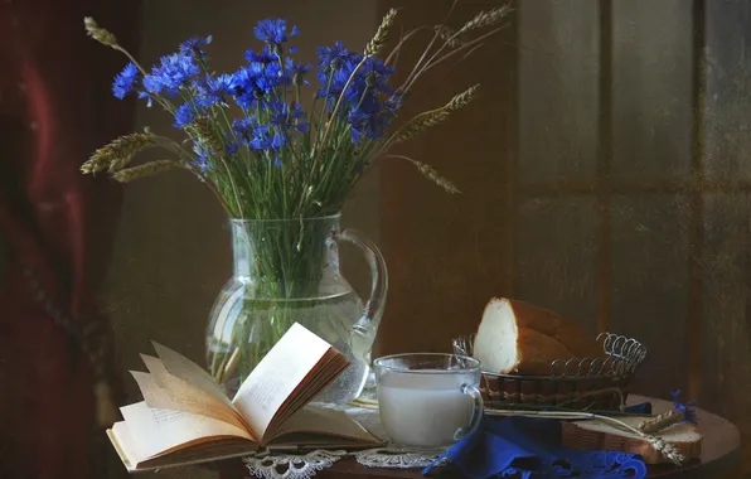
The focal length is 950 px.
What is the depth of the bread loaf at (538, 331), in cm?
133.8
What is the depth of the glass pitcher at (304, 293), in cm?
132.3
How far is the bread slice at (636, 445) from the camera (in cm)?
117.2
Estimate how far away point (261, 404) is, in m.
1.167
